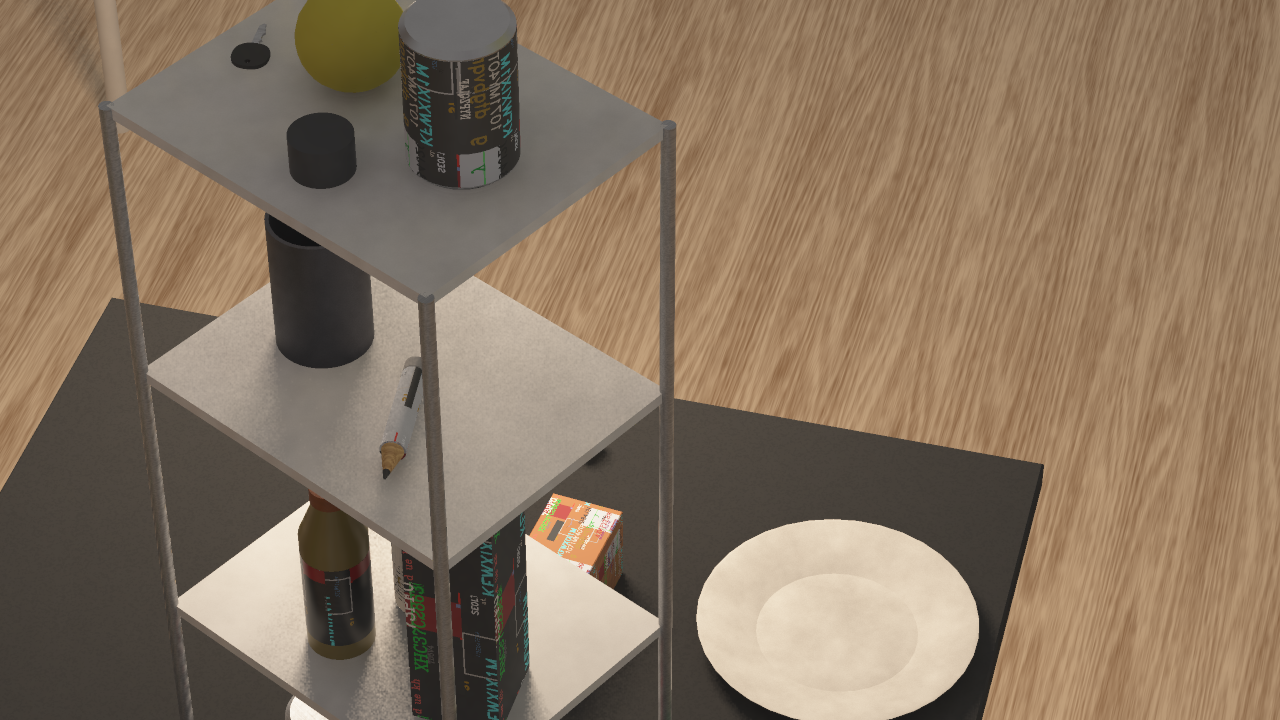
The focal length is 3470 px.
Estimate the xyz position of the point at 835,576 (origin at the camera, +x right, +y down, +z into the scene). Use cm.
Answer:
(16.6, 18.4, 294.6)

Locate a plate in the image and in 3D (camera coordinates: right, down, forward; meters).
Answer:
[837, 621], at (0.166, 0.219, 2.907)

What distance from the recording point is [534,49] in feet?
15.458

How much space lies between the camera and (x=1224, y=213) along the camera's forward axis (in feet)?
14.609

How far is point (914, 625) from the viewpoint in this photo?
2.903 m

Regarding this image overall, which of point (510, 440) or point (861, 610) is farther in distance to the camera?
point (861, 610)

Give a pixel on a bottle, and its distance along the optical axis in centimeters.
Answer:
(336,581), 249.3 centimeters

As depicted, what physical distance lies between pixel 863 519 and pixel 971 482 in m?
0.107

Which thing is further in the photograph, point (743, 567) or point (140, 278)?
point (140, 278)

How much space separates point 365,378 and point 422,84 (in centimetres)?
33.1

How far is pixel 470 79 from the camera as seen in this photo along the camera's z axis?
2148 mm

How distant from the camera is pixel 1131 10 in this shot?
477.7 centimetres

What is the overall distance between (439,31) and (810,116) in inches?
97.56

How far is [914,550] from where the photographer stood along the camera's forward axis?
2950 millimetres

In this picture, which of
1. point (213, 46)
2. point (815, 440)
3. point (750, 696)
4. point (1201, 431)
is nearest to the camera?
point (213, 46)

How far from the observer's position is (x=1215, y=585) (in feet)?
12.995

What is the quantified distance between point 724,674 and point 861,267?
5.223 ft

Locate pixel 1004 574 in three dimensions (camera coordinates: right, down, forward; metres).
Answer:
(0.310, 0.183, 2.953)

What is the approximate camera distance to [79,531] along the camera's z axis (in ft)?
9.816
